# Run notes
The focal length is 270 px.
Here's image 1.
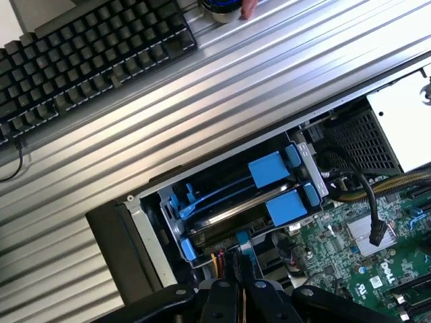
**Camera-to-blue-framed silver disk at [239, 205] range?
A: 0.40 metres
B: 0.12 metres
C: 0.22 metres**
C

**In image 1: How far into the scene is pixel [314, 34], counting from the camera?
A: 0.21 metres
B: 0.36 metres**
B

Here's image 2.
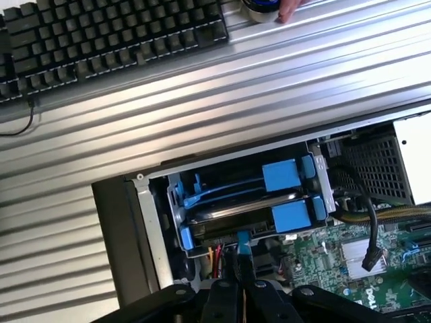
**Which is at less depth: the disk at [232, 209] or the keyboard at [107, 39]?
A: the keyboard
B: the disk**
B

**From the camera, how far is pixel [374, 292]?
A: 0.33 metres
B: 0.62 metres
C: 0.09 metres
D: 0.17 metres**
A

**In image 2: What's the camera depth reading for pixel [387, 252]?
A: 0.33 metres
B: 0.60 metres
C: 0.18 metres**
A

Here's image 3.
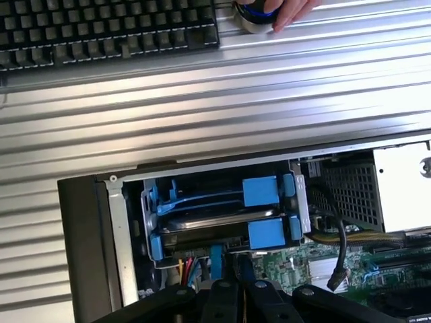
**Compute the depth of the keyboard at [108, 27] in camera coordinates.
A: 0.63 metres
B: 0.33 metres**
B

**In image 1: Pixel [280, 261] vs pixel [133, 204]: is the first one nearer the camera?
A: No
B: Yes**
A

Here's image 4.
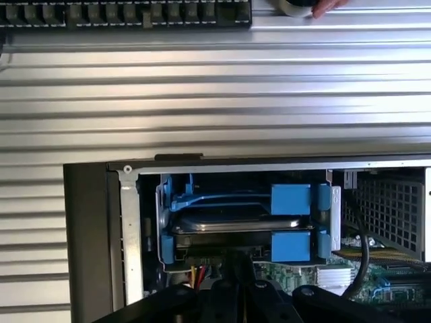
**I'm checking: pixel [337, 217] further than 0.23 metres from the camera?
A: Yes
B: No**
B

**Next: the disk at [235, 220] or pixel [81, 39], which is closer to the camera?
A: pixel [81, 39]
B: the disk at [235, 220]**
B

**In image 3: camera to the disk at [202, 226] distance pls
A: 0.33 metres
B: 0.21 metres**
B

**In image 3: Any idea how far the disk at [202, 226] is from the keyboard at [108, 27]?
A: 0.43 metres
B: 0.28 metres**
B

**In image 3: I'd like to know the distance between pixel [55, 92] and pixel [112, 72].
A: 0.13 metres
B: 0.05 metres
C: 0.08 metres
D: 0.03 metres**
C

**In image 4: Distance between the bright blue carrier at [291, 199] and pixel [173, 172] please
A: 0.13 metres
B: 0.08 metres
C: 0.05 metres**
B

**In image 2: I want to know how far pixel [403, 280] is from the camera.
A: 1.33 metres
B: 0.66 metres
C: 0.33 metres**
C

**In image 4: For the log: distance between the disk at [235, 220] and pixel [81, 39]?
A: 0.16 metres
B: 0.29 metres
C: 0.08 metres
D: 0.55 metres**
B

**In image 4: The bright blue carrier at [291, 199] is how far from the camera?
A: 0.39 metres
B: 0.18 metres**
B

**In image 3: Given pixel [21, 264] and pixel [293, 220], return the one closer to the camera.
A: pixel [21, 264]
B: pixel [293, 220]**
B

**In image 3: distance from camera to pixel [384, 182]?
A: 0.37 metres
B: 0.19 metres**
B

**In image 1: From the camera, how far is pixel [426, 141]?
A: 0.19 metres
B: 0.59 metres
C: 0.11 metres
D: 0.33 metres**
A

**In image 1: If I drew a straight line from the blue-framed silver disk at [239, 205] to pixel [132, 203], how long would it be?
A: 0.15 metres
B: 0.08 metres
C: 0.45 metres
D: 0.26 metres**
B

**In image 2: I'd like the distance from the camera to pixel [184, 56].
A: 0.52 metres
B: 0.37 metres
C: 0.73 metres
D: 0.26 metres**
B

